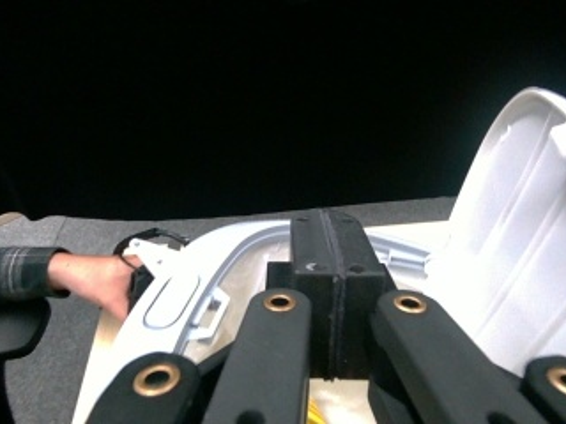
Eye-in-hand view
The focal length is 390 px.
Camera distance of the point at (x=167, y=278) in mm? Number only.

226

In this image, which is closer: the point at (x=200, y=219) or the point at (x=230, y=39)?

point at (x=230, y=39)

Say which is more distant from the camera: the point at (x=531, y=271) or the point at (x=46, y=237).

point at (x=46, y=237)

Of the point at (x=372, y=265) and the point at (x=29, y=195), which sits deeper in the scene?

point at (x=29, y=195)

